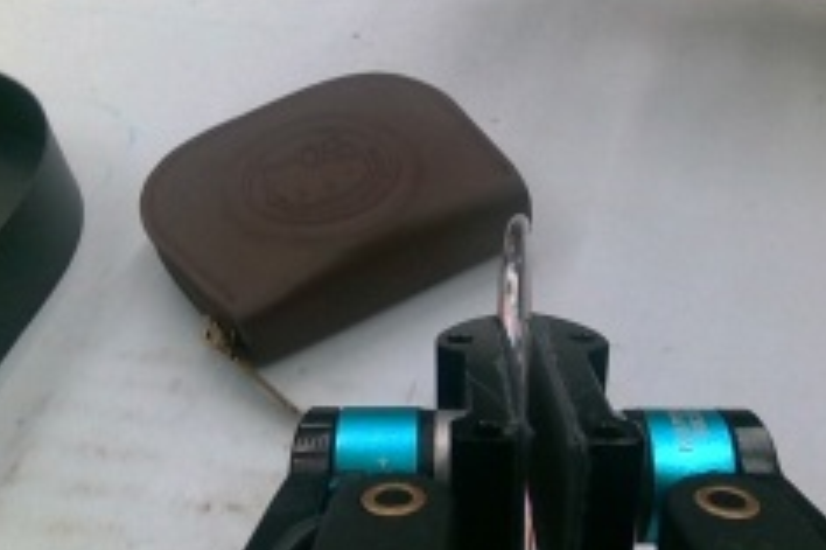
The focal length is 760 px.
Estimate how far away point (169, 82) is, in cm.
31.8
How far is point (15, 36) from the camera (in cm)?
34.8
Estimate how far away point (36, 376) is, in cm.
21.8
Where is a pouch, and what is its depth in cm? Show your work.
Position in the image: (337, 197)
Endpoints: (173, 279), (478, 131)
Size in pixels = √((478 − 173)² + (279 − 131)²) = 339 px
Real size ≈ 10.4 cm
Depth = focal length × real size ÷ size in pixels = 760 × 10.4 ÷ 339 = 23.3 cm
